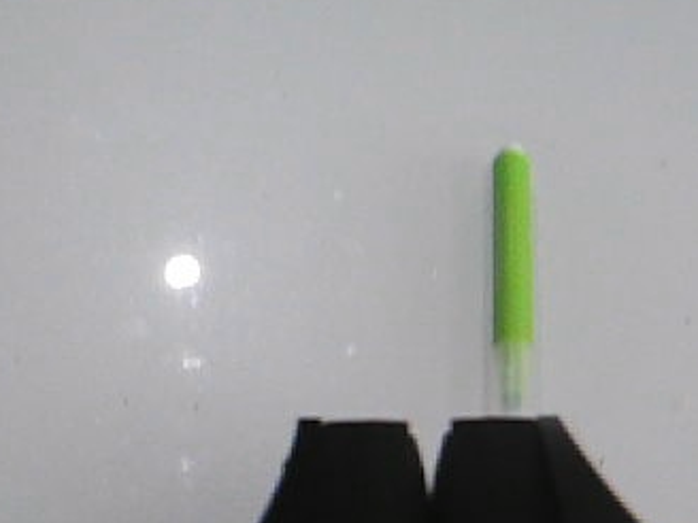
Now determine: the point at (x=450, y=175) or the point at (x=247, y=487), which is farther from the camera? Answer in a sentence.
The point at (x=450, y=175) is further away.
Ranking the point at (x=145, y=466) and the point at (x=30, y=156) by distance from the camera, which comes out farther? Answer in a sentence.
The farther one is the point at (x=30, y=156).
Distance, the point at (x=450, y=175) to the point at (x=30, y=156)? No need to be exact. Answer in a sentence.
The distance is about 177 mm.
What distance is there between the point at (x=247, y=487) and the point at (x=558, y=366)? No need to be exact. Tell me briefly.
~121 mm
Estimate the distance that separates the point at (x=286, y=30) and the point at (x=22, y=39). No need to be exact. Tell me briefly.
approx 120 mm
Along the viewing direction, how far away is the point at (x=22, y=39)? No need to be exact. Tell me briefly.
Roughly 489 mm.
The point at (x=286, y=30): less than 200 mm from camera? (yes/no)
no
